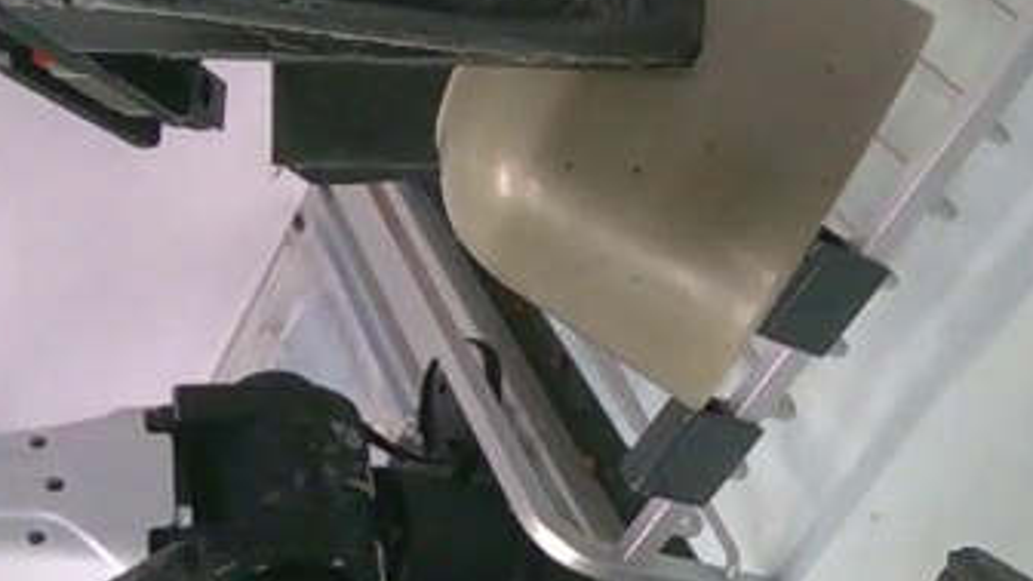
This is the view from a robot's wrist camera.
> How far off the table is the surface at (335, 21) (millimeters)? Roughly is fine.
It's 258 millimeters up.
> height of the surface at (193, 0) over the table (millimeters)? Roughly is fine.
It's 274 millimeters up.
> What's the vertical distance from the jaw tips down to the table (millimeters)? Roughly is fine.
The drop is 231 millimeters.
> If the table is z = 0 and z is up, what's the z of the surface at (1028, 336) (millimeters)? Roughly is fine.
Its height is 0 millimeters.
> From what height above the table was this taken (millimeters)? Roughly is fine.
It's 325 millimeters up.
